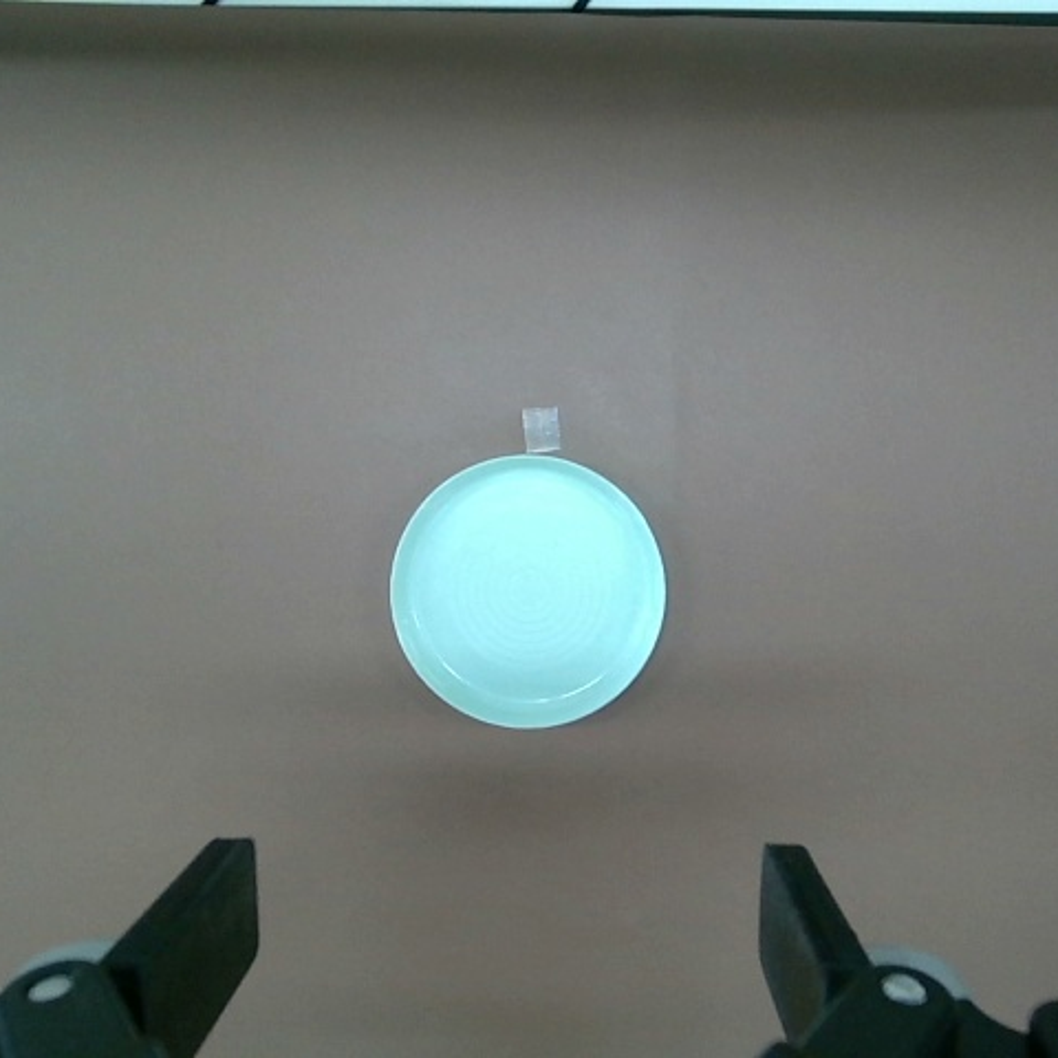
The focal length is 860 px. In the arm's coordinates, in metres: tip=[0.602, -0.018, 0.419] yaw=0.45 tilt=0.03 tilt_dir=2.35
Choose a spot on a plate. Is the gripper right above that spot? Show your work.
Plate: at (525, 571)
Going straight down, the gripper lands at: (556, 589)
Offset right in the picture ~ -0.021 m
Offset up in the picture ~ 0.012 m
Picture right, in the arm's axes = (cos(yaw), sin(yaw)) = (cos(0.45), sin(0.45)) = (0.900, 0.435)
Picture up, in the arm's axes = (-sin(yaw), cos(yaw)) = (-0.435, 0.900)
Move = offset right * picture right + offset up * picture up = -0.021 * (0.900, 0.435) + 0.012 * (-0.435, 0.900) = (-0.024, 0.002) m
Goal = tip + move = (0.602, -0.018) + (-0.024, 0.002) = (0.578, -0.016) m
Distance to move = sqrt((-0.024)**2 + 0.002**2) = 0.024 m
Lined up (within 0.02 m)? 0.024 >= 0.02, so no
